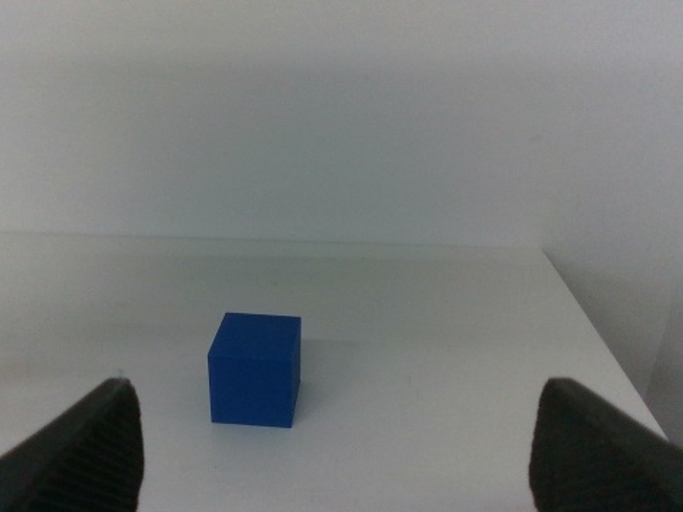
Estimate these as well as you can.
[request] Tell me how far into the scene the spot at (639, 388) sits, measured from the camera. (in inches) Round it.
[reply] 29in, roughly.
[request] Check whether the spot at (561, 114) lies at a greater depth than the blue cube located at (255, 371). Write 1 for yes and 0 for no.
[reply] 1
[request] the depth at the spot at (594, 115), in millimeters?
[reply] The camera is 620mm from the spot at (594, 115).
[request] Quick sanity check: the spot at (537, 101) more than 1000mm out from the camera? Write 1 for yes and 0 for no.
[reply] 0
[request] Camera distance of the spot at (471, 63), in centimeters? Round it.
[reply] 60cm.
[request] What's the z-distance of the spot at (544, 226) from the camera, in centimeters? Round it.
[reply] 66cm.
